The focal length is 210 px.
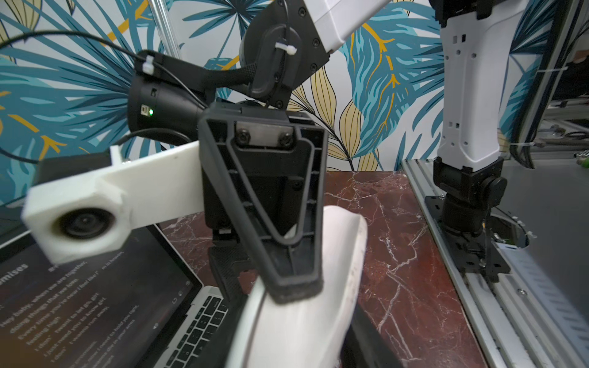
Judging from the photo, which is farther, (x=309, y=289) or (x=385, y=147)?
(x=385, y=147)

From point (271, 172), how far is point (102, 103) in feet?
2.110

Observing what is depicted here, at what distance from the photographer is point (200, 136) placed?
0.096 m

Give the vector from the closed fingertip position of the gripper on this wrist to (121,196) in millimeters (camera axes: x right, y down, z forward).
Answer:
(-90, -44, 12)

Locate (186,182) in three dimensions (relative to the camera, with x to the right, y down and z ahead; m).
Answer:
(-0.063, -0.001, 0.121)

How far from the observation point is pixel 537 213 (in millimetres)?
417

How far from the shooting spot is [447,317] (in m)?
0.285

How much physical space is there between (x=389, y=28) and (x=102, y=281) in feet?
2.437

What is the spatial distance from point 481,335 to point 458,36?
35.2 cm

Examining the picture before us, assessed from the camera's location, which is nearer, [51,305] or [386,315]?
[51,305]

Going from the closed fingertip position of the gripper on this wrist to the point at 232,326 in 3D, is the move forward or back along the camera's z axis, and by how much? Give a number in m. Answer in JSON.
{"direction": "back", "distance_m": 0.023}

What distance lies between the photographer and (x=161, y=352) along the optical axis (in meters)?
0.284

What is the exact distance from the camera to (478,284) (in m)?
0.315

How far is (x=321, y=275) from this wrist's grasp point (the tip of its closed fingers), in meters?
0.042

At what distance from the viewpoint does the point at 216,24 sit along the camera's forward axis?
0.631 metres

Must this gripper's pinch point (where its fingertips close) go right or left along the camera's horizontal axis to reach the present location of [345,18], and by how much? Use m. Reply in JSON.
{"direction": "right", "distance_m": 0.045}

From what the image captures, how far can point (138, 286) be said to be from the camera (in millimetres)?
281

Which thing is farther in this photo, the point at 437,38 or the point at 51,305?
the point at 437,38

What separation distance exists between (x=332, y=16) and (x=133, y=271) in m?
0.366

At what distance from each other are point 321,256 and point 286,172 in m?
0.052

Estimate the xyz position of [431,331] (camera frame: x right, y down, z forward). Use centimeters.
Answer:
(18.3, 18.4, 27.4)

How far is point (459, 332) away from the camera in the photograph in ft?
0.883

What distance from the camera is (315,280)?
60 mm

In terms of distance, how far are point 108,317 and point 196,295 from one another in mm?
120

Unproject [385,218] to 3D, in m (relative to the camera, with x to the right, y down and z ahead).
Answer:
(0.207, 0.075, 0.467)

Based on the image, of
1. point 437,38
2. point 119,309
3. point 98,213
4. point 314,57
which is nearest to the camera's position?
point 98,213

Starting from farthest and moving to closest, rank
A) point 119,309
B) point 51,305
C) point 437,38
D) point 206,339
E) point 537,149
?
point 537,149
point 437,38
point 206,339
point 119,309
point 51,305
